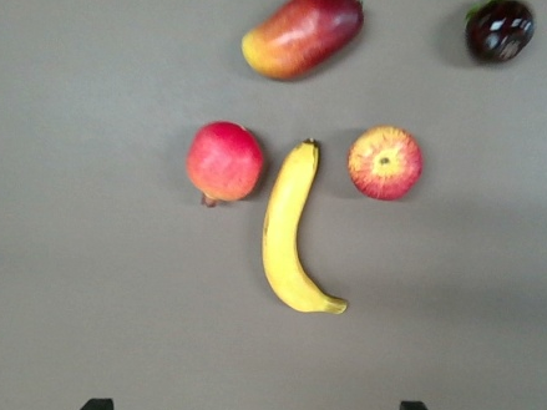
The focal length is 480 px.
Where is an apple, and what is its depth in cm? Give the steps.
Position in the image: (384, 162)
Endpoints: (385, 126), (385, 200)
Apparent size = 200 - 126 = 74 px
Real size ≈ 7.0 cm
Distance from the camera = focal length * real size / apparent size = 480 * 7.0 / 74 = 45.4 cm
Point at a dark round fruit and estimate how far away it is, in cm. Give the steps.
Position in the image: (500, 29)
Endpoints: (466, 29), (533, 29)
Apparent size = 533 - 466 = 67 px
Real size ≈ 6.0 cm
Distance from the camera = focal length * real size / apparent size = 480 * 6.0 / 67 = 43.0 cm
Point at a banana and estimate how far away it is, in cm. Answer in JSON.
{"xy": [295, 288], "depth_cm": 52.1}
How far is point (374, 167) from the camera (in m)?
0.461
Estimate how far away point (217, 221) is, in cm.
54.6
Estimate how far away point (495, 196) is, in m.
0.519
